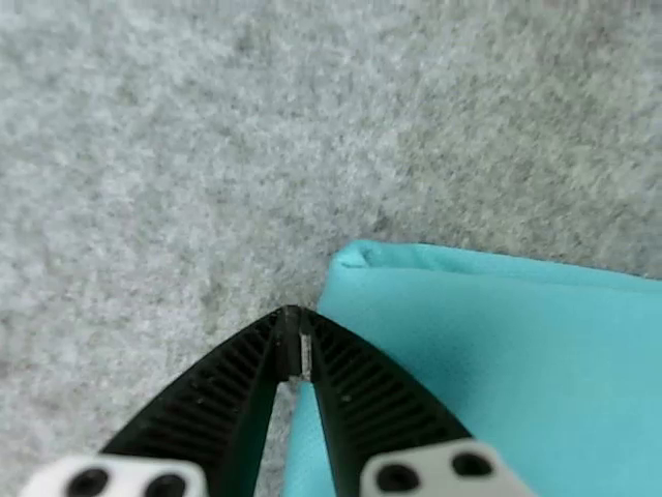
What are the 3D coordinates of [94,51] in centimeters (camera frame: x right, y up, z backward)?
(-4.9, 4.2, -10.3)

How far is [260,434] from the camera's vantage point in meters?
0.10

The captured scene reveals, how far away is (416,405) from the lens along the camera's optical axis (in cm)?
9.1

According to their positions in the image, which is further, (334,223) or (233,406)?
(334,223)

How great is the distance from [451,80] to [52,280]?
106 mm

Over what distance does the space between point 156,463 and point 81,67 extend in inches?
3.26

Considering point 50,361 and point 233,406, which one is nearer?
point 233,406

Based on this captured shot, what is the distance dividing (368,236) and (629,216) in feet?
0.22

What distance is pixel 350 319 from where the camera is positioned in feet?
0.39

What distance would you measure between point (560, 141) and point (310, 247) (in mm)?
67

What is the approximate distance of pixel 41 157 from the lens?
0.11 metres

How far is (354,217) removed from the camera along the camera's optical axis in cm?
11.6

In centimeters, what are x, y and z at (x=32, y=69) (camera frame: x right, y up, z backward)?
(-6.2, 3.8, -10.2)

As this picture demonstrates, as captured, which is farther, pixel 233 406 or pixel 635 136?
pixel 635 136

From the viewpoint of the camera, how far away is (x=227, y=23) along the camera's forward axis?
0.10 m

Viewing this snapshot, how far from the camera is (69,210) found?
11.0 centimetres

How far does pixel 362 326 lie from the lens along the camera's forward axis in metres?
0.12

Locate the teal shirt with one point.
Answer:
[486,353]
